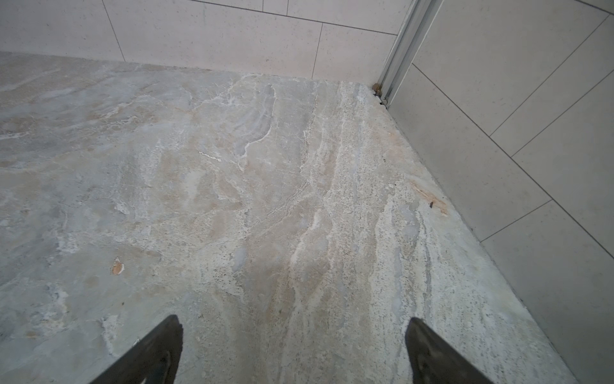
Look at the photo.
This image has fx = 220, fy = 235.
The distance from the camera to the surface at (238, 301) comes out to 0.160 m.
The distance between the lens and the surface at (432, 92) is 0.348 m.
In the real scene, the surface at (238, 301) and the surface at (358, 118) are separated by 0.304 m, point to point.
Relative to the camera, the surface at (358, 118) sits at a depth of 0.351 m.
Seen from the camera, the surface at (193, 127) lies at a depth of 0.266 m.
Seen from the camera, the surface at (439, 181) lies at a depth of 0.332 m.
